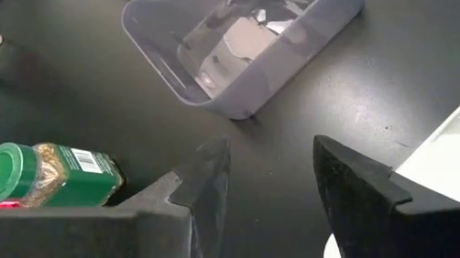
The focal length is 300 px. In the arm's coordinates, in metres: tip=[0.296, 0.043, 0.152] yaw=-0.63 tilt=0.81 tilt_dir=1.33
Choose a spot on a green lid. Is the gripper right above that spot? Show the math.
Green lid: pixel (8, 170)
Spot straight below the gripper: (328, 185)
Offset right in the picture ≈ -0.209 m
Offset up in the picture ≈ 0.005 m
Picture right, in the arm's axes = (cos(yaw), sin(yaw)) = (cos(-0.63), sin(-0.63)) = (0.808, -0.589)
Picture up, in the arm's axes = (-sin(yaw), cos(yaw)) = (0.589, 0.808)
Move = offset right · picture right + offset up · picture up = -0.209 · (0.808, -0.589) + 0.005 · (0.589, 0.808) = (-0.166, 0.127) m
Target = tip + move = (0.296, 0.043) + (-0.166, 0.127) = (0.130, 0.170) m
Length of the move = √((-0.166)² + 0.127²) = 0.209 m
Lined up (within 0.02 m)? 0.209 ≥ 0.02, so no
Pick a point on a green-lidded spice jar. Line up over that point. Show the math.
Green-lidded spice jar: pixel (45, 175)
Spot straight below the gripper: (328, 185)
Offset right in the picture ≈ -0.196 m
Offset up in the picture ≈ 0.003 m
Picture right, in the arm's axes = (cos(yaw), sin(yaw)) = (cos(-0.63), sin(-0.63)) = (0.808, -0.589)
Picture up, in the arm's axes = (-sin(yaw), cos(yaw)) = (0.589, 0.808)
Move = offset right · picture right + offset up · picture up = -0.196 · (0.808, -0.589) + 0.003 · (0.589, 0.808) = (-0.157, 0.118) m
Target = tip + move = (0.296, 0.043) + (-0.157, 0.118) = (0.139, 0.161) m
Length of the move = √((-0.157)² + 0.118²) = 0.196 m
Lined up already (within 0.02 m)? 0.196 ≥ 0.02, so no
